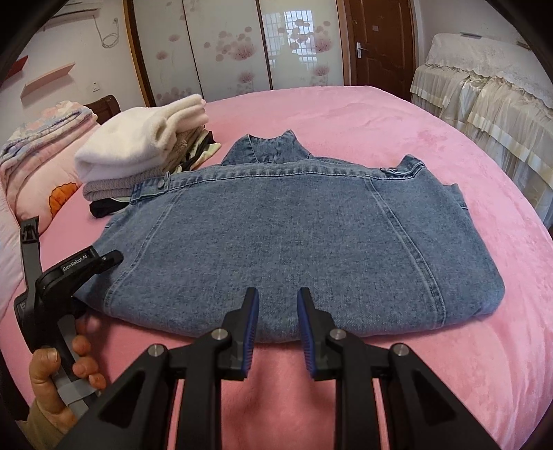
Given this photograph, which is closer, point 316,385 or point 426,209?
point 316,385

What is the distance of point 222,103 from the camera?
107.7 centimetres

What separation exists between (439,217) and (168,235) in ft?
1.135

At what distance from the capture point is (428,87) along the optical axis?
0.998 meters

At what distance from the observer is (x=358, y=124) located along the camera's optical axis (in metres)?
0.521

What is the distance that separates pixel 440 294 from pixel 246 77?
7.228 feet

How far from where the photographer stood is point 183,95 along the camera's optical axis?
1719 millimetres

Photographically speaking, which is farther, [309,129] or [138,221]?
[309,129]

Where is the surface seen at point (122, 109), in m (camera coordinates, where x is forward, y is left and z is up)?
(1.366, 1.509, 1.253)

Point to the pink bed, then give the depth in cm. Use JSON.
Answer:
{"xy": [380, 138], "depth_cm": 43.6}

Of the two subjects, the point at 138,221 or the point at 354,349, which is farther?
the point at 138,221

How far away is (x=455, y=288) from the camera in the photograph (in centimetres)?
15.0

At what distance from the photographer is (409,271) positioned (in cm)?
17.0

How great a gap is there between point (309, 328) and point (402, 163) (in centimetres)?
33.2

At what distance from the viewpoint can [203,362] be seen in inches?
2.34

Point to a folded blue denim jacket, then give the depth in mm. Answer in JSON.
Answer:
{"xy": [277, 235], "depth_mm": 217}

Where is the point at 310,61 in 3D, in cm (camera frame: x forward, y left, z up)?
(145.0, -32.0, 164.5)

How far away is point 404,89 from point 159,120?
3048 millimetres

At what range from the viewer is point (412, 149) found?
38.8 cm
